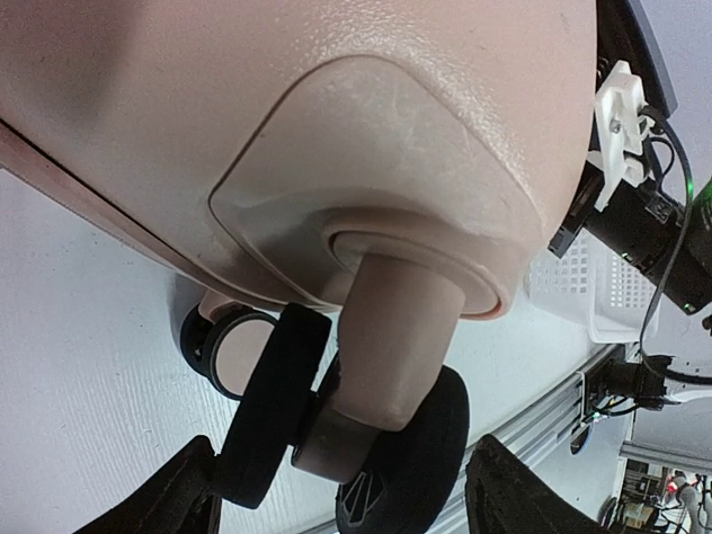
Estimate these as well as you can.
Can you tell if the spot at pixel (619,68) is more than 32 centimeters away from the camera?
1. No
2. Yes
1.
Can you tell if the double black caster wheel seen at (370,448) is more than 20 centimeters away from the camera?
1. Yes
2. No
2.
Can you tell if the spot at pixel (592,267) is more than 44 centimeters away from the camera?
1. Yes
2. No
2.
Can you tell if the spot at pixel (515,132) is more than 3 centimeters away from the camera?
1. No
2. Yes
2.
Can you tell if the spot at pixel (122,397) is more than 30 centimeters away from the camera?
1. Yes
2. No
2.
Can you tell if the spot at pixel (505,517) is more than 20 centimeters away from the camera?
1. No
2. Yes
1.
